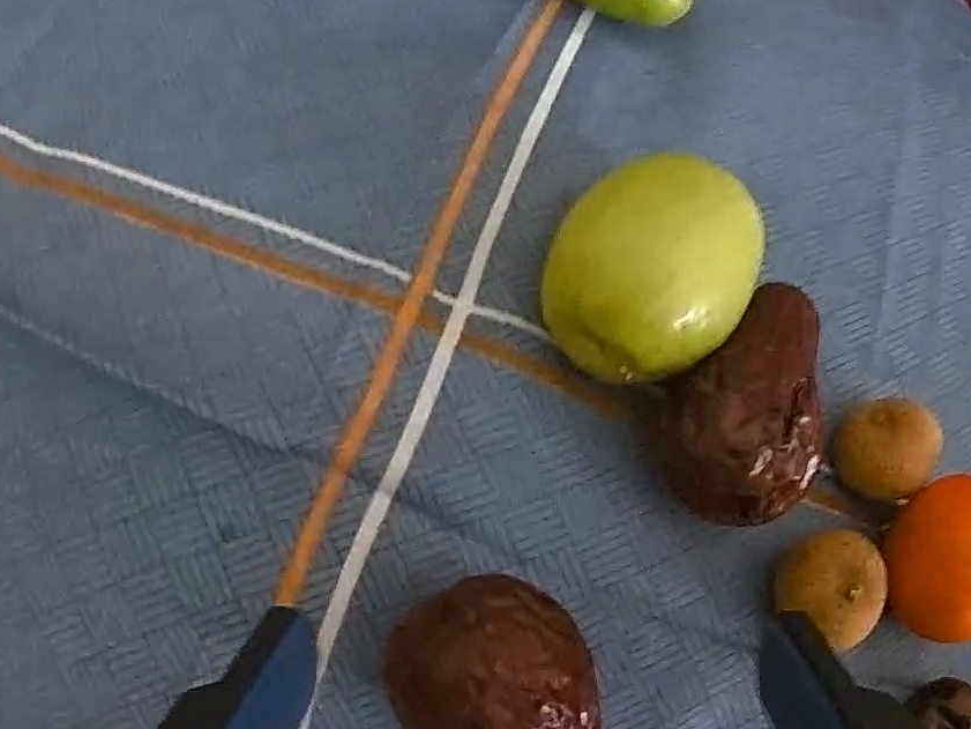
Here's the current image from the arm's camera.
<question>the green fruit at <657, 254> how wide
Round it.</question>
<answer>about 0.04 metres</answer>
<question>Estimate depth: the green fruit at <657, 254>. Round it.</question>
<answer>about 0.12 metres</answer>
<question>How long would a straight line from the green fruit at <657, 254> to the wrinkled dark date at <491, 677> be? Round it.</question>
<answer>about 0.08 metres</answer>
